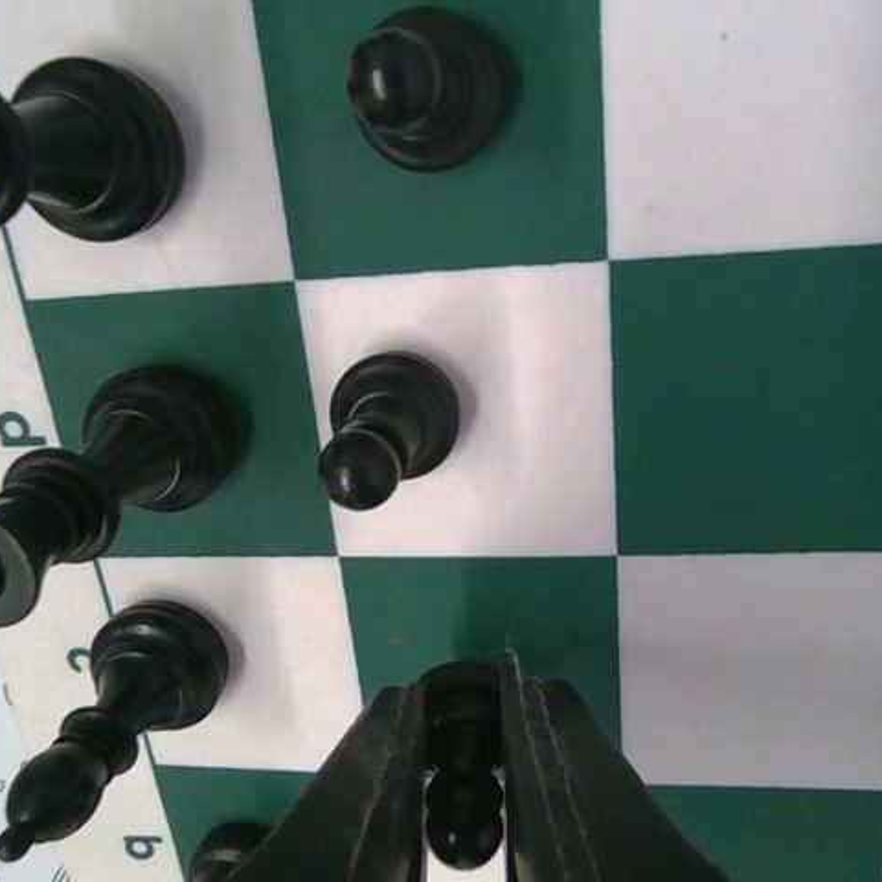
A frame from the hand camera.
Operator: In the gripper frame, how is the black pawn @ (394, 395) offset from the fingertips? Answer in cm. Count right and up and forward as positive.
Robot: -1.0, 3.9, 1.1
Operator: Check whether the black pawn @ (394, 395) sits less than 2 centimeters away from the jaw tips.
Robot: No
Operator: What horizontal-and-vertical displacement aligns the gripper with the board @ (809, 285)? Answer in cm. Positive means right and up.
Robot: 3.6, 5.1
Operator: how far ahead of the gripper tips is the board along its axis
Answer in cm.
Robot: 1.5
